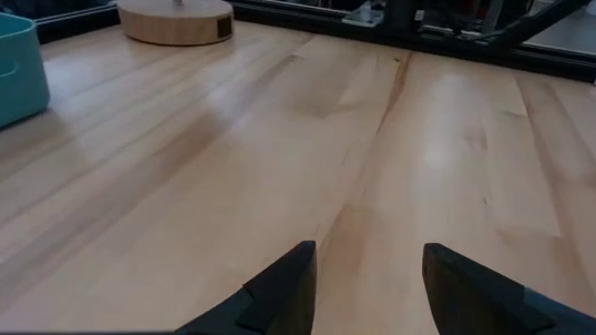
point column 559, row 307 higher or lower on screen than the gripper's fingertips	lower
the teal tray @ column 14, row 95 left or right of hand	left
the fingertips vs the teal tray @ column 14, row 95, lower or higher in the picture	lower
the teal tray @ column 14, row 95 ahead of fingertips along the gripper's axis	6 in
